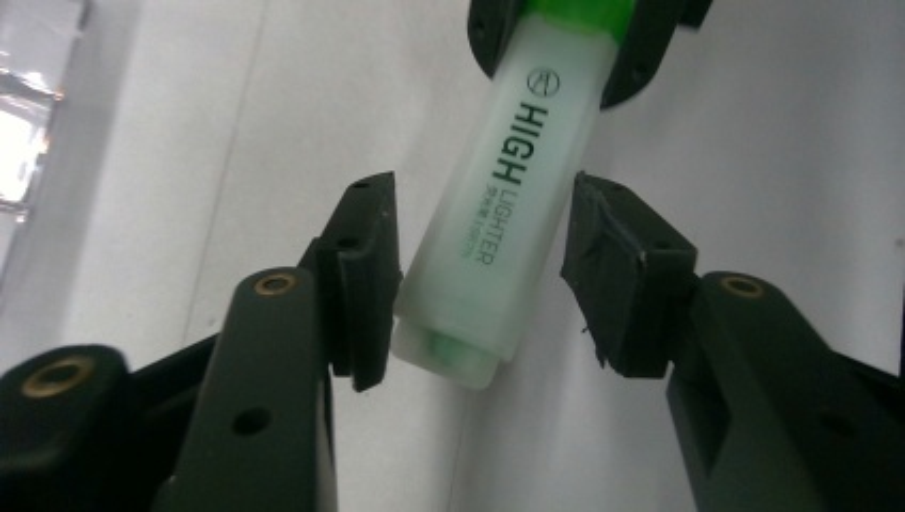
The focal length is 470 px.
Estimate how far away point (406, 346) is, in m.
0.088
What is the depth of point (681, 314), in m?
0.079
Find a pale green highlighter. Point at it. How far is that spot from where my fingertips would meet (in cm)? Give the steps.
Where the fingertips would meet: pixel (473, 236), depth ~ 10.8 cm
Pale green highlighter: pixel (470, 282), depth ~ 9.2 cm
Ahead = object depth - fingertip depth = 9.2 - 10.8 = -1.6 cm
Right of the fingertips ~ -0.1 cm
Down from the fingertips ~ 1.0 cm
Total distance = sqrt(ahead**2 + right**2 + down**2) = sqrt((-1.6)**2 + (-0.1)**2 + 1.0**2) = 1.9 cm
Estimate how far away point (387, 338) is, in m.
0.089
